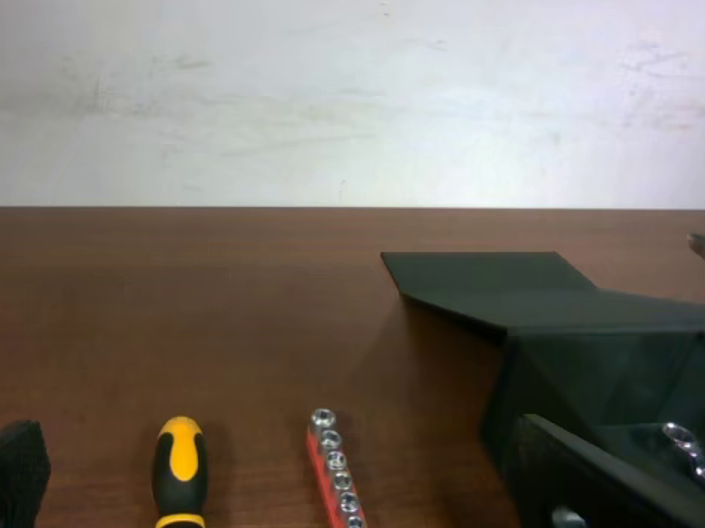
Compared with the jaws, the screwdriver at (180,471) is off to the left.
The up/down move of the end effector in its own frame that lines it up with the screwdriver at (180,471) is 13 centimeters down.
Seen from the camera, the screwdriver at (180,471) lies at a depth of 25 centimeters.
